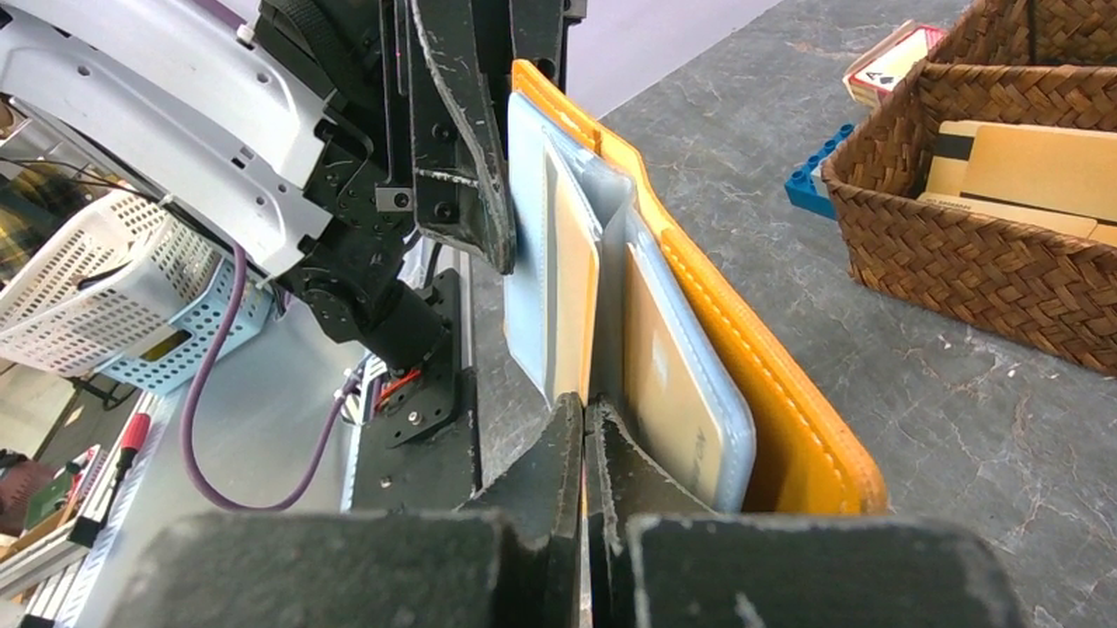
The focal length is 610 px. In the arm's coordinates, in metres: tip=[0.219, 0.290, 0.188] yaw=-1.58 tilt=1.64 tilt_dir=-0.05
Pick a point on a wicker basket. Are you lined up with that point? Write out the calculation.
Wicker basket: pixel (1084, 299)
Where the gripper would land, going straight down: (783, 622)
Gap right in the picture ≈ 0.152 m
Gap up in the picture ≈ 0.080 m
Picture right, in the arm's axes = (cos(yaw), sin(yaw)) = (cos(-1.58), sin(-1.58)) = (-0.009, -1.000)
Picture up, in the arm's axes = (-sin(yaw), cos(yaw)) = (1.000, -0.009)
Move = gap right × picture right + gap up × picture up = 0.152 × (-0.009, -1.000) + 0.080 × (1.000, -0.009) = (0.079, -0.153) m
New position = tip + move = (0.219, 0.290) + (0.079, -0.153) = (0.298, 0.137) m
Length of the move = √(0.079² + (-0.153)²) = 0.172 m
Lined up (within 0.02 m)? 0.172 ≥ 0.02, so no
